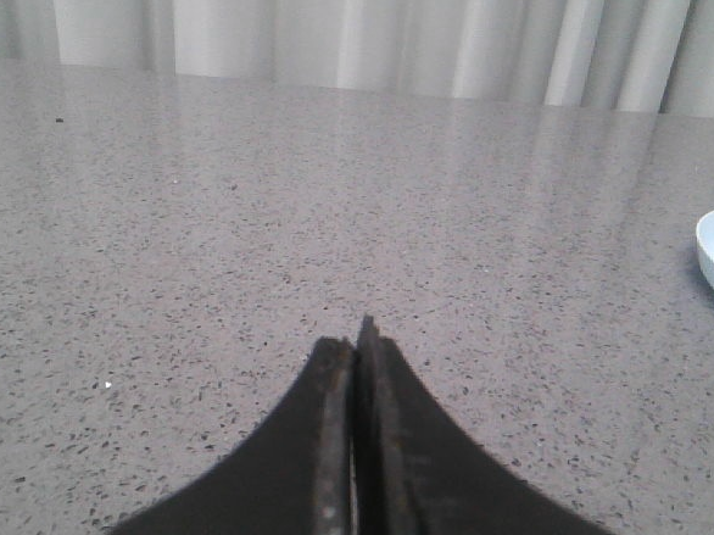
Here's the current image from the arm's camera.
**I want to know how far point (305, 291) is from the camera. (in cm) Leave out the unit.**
28.1

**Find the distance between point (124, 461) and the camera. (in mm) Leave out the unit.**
188

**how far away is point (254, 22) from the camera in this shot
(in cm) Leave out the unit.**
65.3

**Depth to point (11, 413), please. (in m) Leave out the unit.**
0.201

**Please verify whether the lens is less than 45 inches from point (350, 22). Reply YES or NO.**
YES

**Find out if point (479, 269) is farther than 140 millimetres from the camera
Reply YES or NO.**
YES

